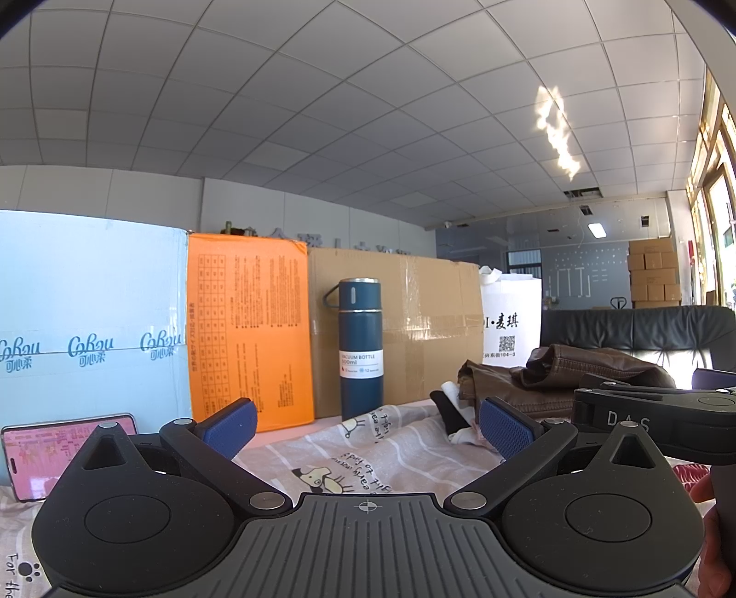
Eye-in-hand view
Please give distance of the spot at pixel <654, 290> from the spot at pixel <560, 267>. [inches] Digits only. 110.1
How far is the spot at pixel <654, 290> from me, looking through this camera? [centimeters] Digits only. 274.1
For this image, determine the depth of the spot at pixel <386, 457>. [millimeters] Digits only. 318
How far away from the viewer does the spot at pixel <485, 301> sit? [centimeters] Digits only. 79.5
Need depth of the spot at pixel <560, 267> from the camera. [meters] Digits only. 5.450
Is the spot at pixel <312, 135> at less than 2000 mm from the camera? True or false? false
